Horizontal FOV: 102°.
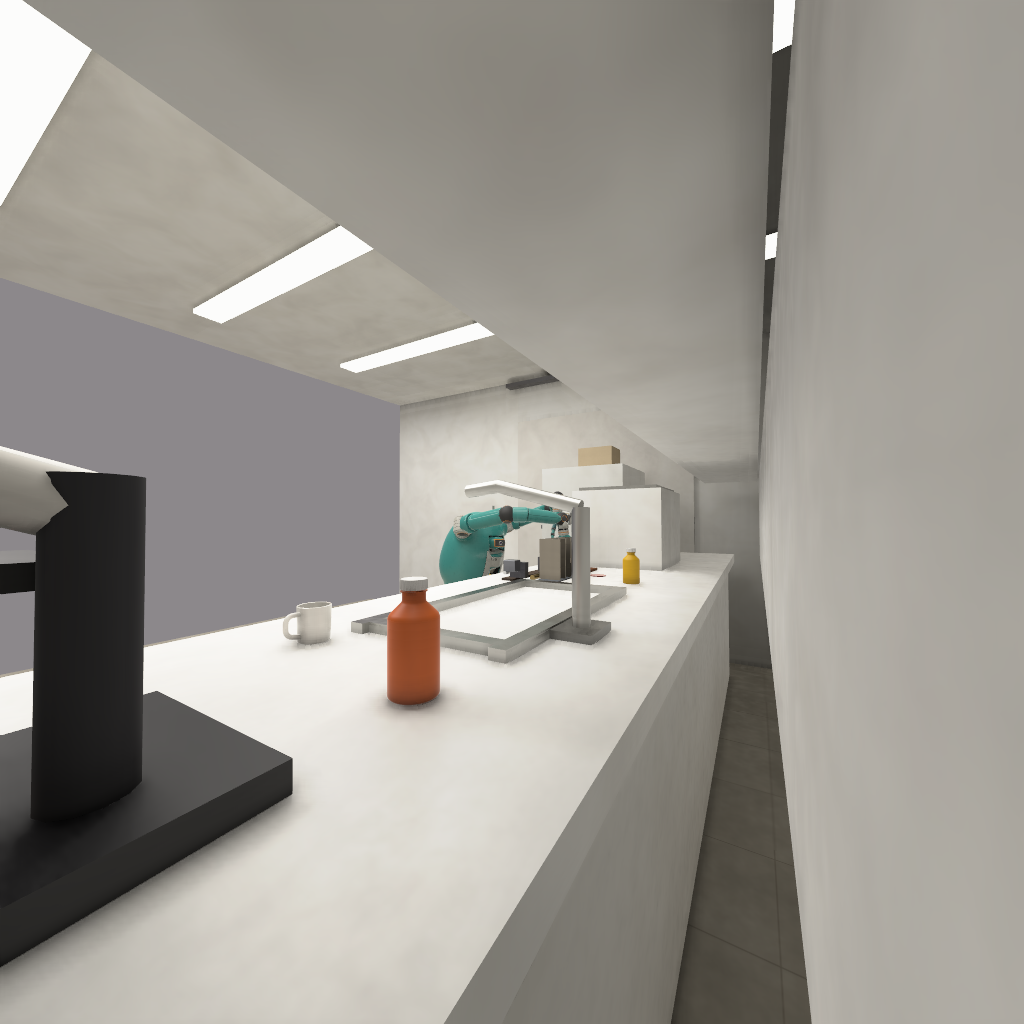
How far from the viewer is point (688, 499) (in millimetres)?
3574

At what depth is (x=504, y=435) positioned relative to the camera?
4579 millimetres

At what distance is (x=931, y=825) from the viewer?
0.206 feet

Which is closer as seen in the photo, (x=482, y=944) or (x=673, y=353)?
(x=482, y=944)

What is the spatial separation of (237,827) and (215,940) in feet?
0.361

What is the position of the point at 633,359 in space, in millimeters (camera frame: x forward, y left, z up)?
(744, -220, 276)

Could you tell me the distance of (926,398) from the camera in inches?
2.46

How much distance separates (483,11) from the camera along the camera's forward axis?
235 mm

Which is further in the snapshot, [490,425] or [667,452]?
[490,425]

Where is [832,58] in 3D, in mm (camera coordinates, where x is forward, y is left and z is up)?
(129, -101, 142)

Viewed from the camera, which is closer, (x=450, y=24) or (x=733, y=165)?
(x=450, y=24)

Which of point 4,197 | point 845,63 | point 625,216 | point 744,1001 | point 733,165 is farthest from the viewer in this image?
point 4,197

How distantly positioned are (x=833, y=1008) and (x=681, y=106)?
19.20 inches

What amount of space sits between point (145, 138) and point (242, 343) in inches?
81.25

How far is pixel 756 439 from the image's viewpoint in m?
1.493

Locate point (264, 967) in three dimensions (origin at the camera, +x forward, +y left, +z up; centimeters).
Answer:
(24.9, 15.0, -27.6)

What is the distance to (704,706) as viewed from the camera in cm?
166.3

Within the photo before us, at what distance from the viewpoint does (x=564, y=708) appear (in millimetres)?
590

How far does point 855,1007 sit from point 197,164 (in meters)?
2.700

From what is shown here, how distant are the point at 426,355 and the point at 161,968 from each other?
3957mm

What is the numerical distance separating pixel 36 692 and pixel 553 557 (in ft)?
5.249

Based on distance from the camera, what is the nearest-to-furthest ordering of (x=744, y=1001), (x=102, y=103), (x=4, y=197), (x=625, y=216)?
(x=625, y=216) → (x=744, y=1001) → (x=102, y=103) → (x=4, y=197)

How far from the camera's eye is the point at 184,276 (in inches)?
100.09
